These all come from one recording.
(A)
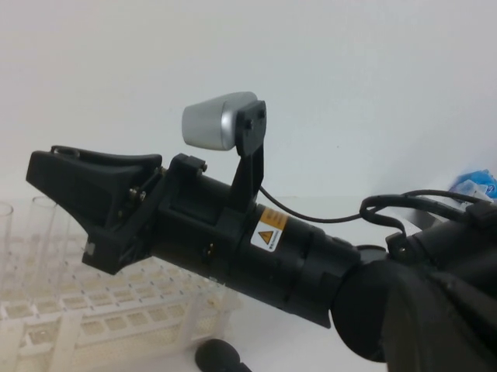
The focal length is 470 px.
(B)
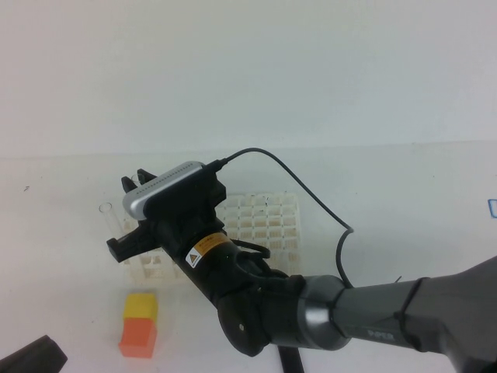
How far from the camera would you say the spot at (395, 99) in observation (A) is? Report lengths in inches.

27.4

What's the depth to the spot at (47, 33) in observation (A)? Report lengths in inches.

17.2

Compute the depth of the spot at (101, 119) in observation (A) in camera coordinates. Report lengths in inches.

19.6

